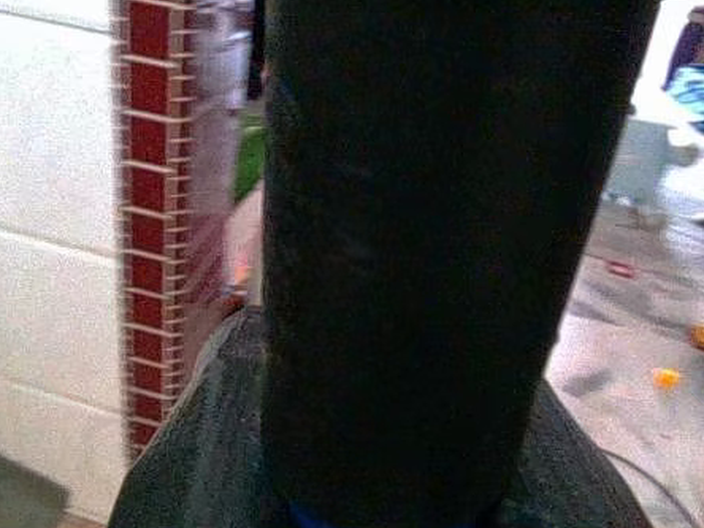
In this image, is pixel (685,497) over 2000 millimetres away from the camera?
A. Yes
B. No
B
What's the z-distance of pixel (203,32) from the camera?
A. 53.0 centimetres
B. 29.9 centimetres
A
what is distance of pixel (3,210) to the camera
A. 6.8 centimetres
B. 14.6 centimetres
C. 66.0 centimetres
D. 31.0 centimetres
C
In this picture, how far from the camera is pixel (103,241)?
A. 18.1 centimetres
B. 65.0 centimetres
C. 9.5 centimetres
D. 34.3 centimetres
B
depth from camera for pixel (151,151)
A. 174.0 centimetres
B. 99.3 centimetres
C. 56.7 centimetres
C
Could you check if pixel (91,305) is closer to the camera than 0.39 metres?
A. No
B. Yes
A
